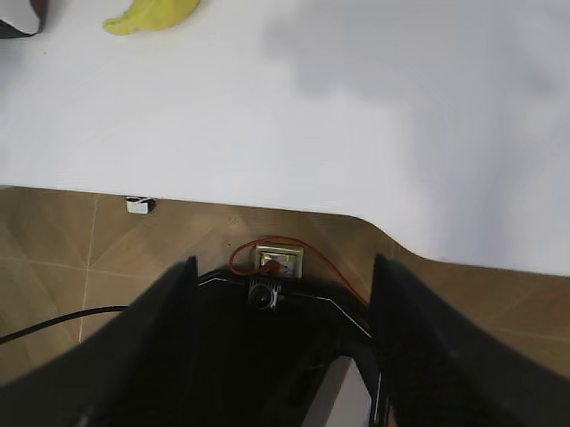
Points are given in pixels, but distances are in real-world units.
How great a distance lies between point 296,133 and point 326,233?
0.808 meters

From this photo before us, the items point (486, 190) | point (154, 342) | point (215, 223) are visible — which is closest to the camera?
point (154, 342)

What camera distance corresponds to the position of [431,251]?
11.68 inches

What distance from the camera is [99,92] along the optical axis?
1.212 ft

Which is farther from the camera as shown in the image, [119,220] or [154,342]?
[119,220]

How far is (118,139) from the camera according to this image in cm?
36.2

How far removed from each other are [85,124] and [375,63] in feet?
0.796

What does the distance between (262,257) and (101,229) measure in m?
0.495

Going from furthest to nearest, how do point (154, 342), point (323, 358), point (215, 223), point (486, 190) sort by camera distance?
1. point (215, 223)
2. point (323, 358)
3. point (486, 190)
4. point (154, 342)

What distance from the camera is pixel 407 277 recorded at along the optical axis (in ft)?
0.341

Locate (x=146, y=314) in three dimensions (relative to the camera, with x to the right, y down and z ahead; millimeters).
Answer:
(-28, 24, 89)

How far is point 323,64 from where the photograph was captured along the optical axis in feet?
1.057

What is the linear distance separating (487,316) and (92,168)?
96.5 centimetres

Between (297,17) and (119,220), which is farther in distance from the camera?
(119,220)

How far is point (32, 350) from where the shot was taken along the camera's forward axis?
50.82 inches

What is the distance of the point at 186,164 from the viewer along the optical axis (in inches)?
13.57

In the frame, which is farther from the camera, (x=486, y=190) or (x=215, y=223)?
(x=215, y=223)

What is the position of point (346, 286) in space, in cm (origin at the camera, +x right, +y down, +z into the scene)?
(14.7, 22.3, 109.7)

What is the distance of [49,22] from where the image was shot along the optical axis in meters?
0.387

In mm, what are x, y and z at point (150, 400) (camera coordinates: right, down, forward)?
(-26, 38, 83)

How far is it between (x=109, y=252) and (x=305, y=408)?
29.26 inches

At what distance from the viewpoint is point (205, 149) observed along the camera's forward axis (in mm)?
341

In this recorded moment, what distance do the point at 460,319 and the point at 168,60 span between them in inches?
12.89
